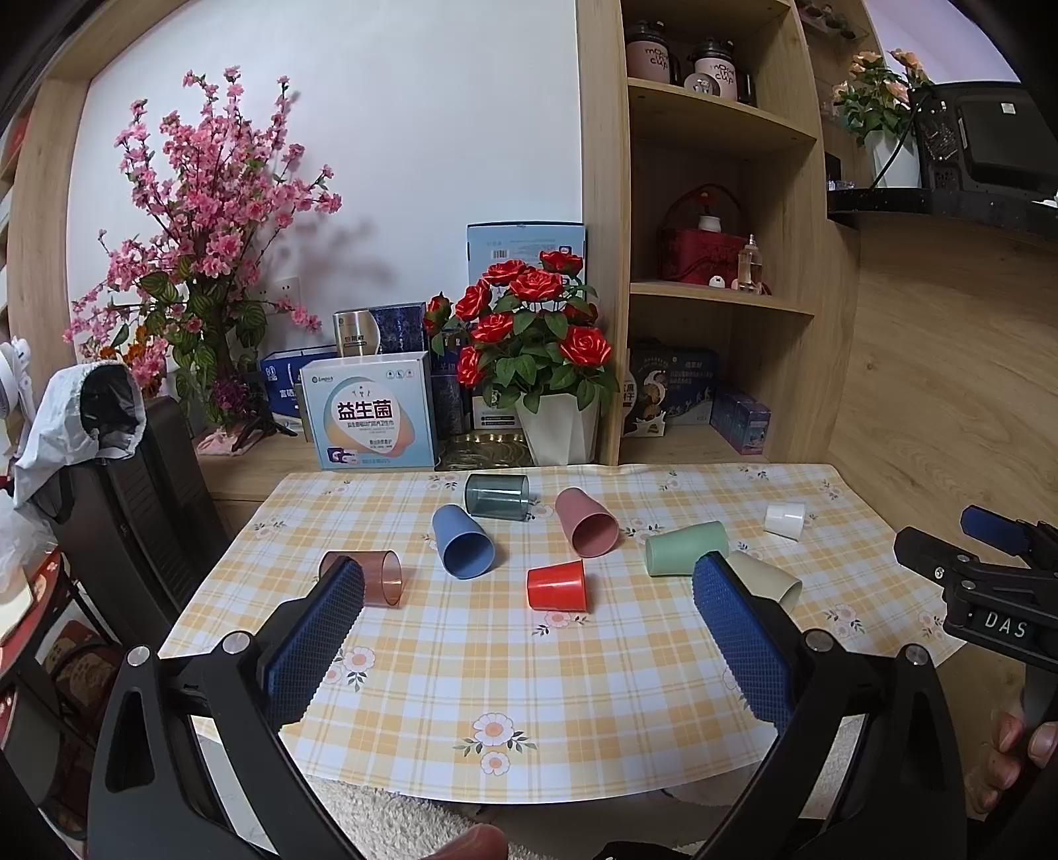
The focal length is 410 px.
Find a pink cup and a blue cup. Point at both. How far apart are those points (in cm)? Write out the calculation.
Pink cup: at (578, 509), depth ≈ 56.4 cm
Blue cup: at (464, 548), depth ≈ 55.5 cm
Gap in the image plane ≈ 17.0 cm
Depth gap = 56.4 − 55.5 = 0.9 cm
Distance = √(gap in the image plane² + depth gap²) = √(17.0² + 0.9²) = 17.0 cm
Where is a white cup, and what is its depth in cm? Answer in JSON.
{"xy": [784, 518], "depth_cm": 55.0}
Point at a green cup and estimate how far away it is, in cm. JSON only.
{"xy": [674, 554], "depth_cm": 49.1}
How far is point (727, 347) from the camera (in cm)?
101.6
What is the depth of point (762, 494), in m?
0.688
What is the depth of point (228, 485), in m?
0.785
